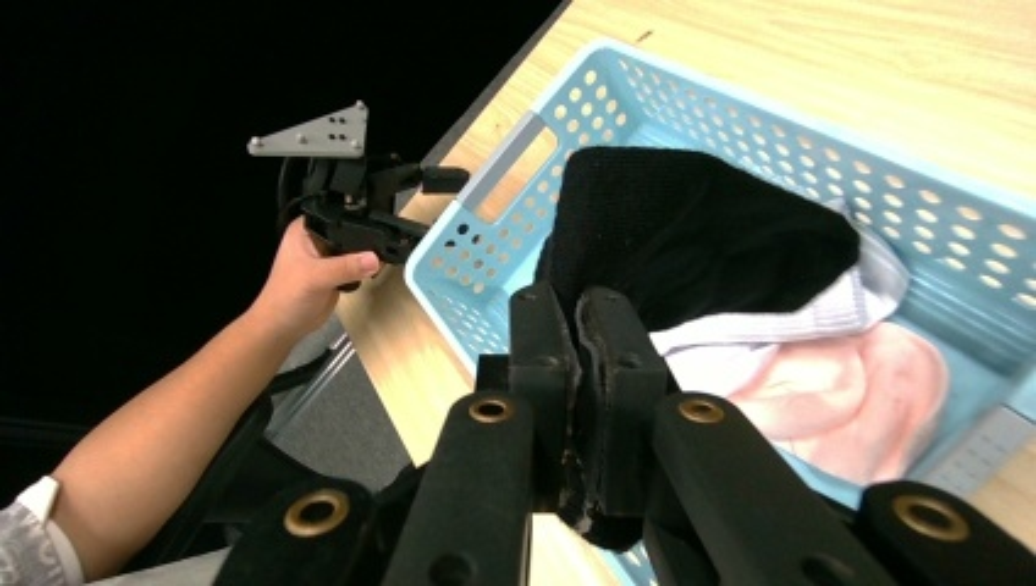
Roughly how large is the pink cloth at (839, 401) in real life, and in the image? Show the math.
Real size ~ 8.0 cm
Edge pixels: (804, 460), (887, 322)
Apparent size = sqrt((887 - 804)**2 + (460 - 322)**2) = 161 px
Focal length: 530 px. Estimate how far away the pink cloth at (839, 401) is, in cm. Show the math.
Depth = focal length * real size / apparent size = 530 * 8.0 / 161 = 26.3 cm
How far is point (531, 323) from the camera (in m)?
0.094
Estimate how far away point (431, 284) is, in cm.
37.7
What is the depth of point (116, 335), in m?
1.165
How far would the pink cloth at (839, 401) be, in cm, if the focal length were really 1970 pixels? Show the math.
Depth = focal length * real size / apparent size = 1970 * 8.0 / 161 = 97.9 cm
